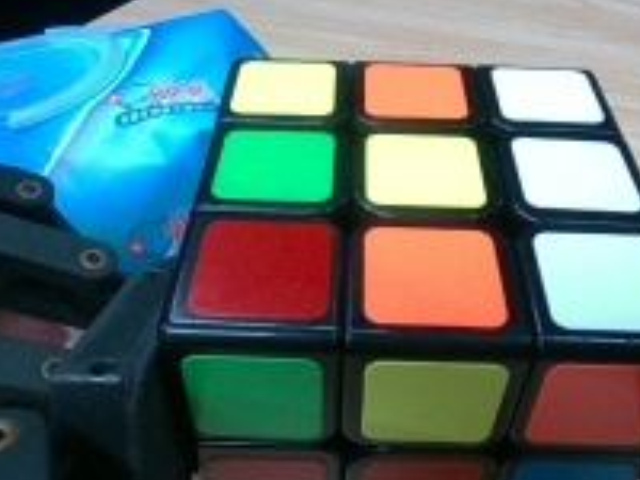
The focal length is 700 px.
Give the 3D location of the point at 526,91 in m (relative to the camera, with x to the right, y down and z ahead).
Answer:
(0.030, -0.022, 0.102)

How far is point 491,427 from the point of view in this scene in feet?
0.26

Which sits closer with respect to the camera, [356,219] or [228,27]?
[356,219]

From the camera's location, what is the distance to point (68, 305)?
14.6 centimetres

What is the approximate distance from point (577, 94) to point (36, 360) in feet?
0.33

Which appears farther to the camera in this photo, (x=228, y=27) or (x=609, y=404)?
(x=228, y=27)

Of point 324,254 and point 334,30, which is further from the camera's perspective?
point 334,30

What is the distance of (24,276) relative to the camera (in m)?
0.14

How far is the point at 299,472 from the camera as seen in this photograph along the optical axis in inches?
3.34

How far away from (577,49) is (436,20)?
0.09 metres

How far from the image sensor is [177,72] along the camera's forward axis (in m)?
0.27

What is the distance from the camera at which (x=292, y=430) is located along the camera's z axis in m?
0.08

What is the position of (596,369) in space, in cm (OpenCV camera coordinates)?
(3.0, 1.4, 7.3)

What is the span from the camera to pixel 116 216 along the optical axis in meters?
0.25

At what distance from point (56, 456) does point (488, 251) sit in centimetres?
5.1

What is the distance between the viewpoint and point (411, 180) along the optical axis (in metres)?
0.09

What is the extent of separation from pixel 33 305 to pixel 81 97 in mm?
136

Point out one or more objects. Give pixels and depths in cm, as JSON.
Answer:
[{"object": "puzzle cube", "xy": [436, 324], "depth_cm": 7.2}]
